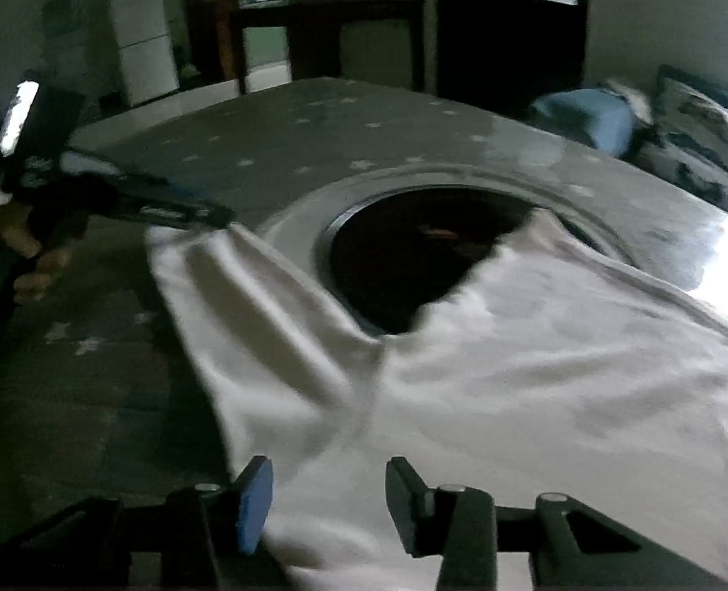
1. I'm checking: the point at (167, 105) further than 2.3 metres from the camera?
yes
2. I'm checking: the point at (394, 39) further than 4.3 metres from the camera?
no
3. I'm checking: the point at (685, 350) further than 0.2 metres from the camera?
yes
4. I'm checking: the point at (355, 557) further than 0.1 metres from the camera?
yes
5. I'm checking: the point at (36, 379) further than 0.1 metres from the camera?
yes
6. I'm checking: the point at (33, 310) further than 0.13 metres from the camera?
yes
